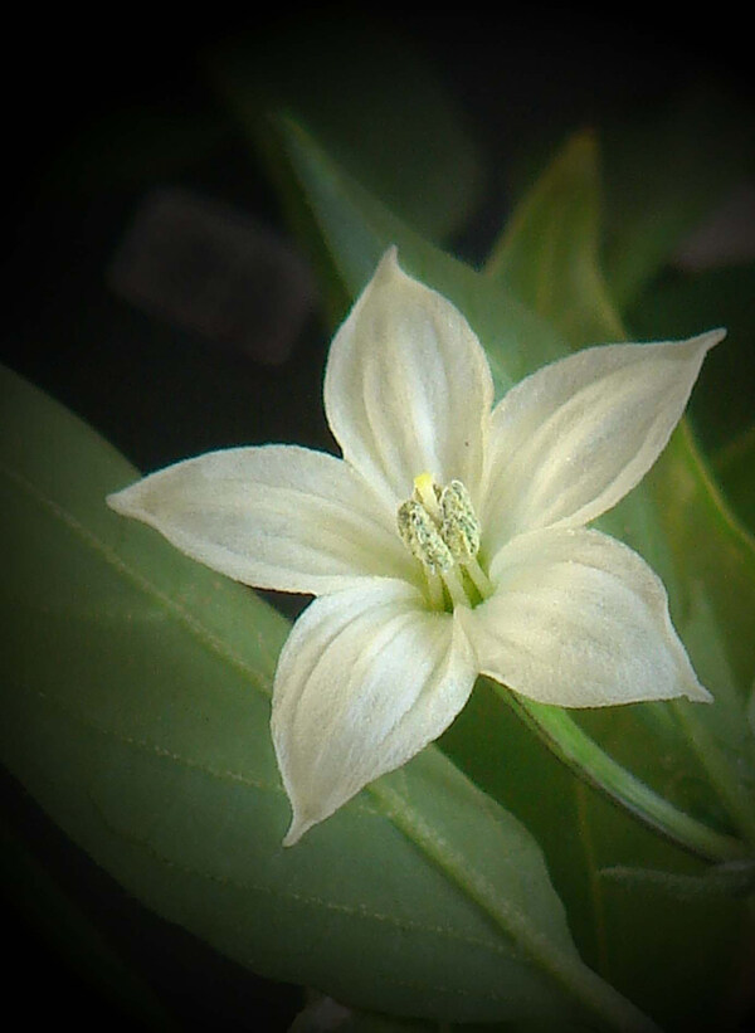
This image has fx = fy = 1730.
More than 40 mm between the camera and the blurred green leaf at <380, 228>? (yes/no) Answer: Yes
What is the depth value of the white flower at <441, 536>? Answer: 7.2 cm
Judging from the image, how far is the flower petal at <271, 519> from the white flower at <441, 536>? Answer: 0.7 cm
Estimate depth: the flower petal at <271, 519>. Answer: 7.3 cm
